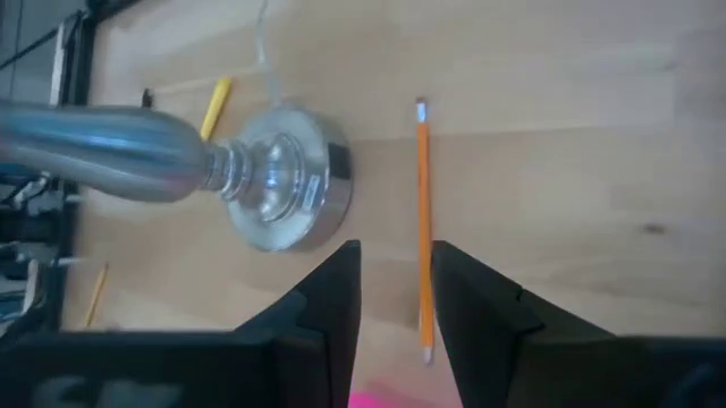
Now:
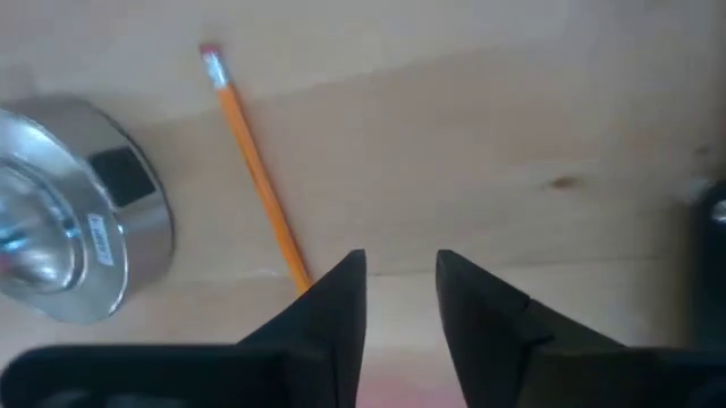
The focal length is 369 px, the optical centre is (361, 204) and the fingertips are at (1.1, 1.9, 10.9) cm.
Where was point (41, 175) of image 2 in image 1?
[299, 146]
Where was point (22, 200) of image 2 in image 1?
[286, 157]
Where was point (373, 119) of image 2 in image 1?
[516, 158]
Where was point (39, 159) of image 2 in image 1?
[302, 137]
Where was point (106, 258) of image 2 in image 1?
[307, 206]
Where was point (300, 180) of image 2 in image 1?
[450, 191]
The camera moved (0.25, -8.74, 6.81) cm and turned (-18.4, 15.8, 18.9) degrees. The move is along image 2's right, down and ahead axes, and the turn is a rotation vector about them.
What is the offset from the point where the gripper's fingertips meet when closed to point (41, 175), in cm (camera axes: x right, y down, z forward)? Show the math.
Match in image 1: (299, 146)
Lens distortion: small
With the camera's turn undone = (299, 146) rotated by (18.4, -15.8, -18.9) degrees = (132, 50)
Shift in y = 50 - 175 = -125 px
Pixels from centre = 50 - 204 = -154 px
Depth = (focal length · move down - pixels from centre · move ahead) / shift = (369 · (-8.74) - (-154) · 6.81) / (-125) = (-3225.06 - (-1048.74)) / (-125) = -2176.32 / (-125) = 17.4 cm
Right of the camera ≈ -15.3 cm
Down from the camera ≈ -1.4 cm
Offset = (right, down, depth) - fingertips = (-15.3, -1.4, 17.4) - (1.1, 1.9, 10.9) = (-16.4, -3.3, 6.5) cm
If I closed now, would that point be between the fingertips? no
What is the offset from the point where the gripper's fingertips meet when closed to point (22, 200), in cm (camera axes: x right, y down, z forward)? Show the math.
Match in image 1: (286, 157)
Lens distortion: small
With the camera's turn undone = (286, 157) rotated by (18.4, -15.8, -18.9) degrees = (122, 68)
Shift in y = 68 - 200 = -132 px
Pixels from centre = 68 - 204 = -136 px
Depth = (focal length · move down - pixels from centre · move ahead) / shift = (369 · (-8.74) - (-136) · 6.81) / (-132) = (-3225.06 - (-926.16)) / (-132) = -2298.9 / (-132) = 17.4 cm
Right of the camera ≈ -16.2 cm
Down from the camera ≈ -0.2 cm
Offset = (right, down, depth) - fingertips = (-16.2, -0.2, 17.4) - (1.1, 1.9, 10.9) = (-17.3, -2.1, 6.5) cm
If I closed now, would that point be between the fingertips? no
